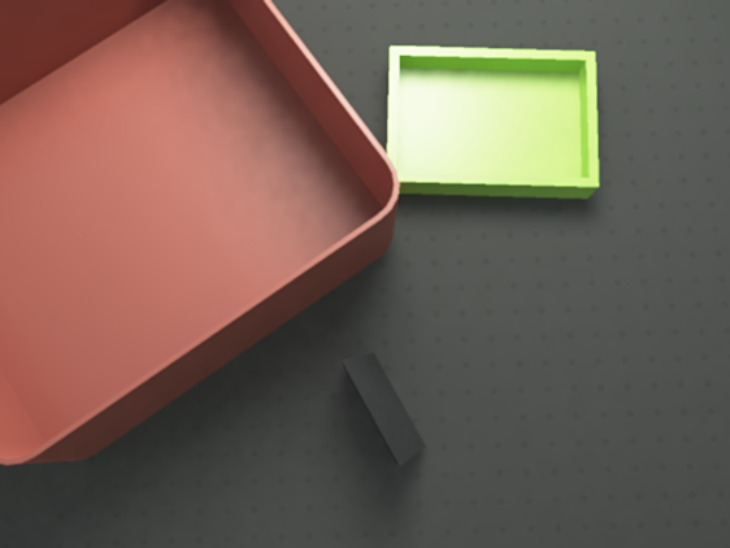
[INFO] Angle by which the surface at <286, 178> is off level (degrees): 0 deg
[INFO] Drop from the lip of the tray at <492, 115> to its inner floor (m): 0.017 m
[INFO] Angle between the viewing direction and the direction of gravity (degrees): 13 deg
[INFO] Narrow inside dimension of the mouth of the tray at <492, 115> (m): 0.079 m
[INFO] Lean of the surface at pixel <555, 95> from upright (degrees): 90 deg
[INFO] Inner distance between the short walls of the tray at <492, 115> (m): 0.119 m
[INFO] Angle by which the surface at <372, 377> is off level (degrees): 67 deg
